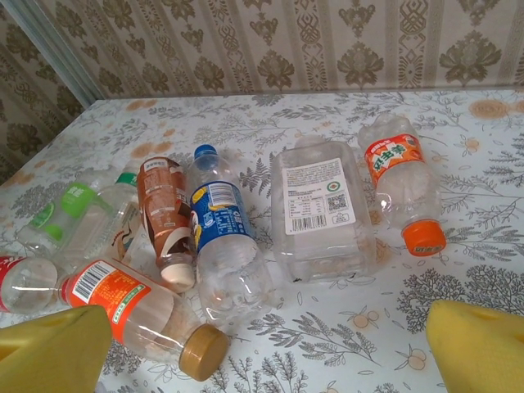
> If you walked around to the far side and faced the camera, would the gold cap seen at [203, 353] be on your right or left relative to the orange cap seen at [424, 237]?
right
> In which direction, rightward or leftward from the camera, would a sideways sweep of the blue-labelled bottle seen at [217, 237] bring it into contact with the orange cap seen at [424, 237]?
rightward
